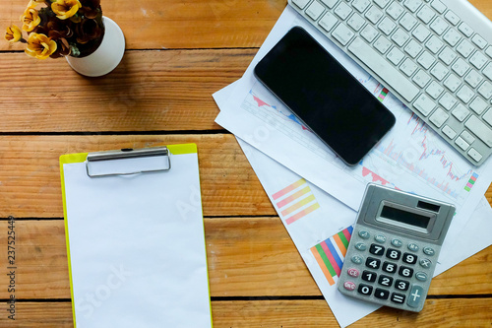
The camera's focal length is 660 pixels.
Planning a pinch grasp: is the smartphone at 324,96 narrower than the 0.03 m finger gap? No.
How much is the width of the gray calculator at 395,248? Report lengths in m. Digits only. 0.091
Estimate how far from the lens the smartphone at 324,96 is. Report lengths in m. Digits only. 0.689
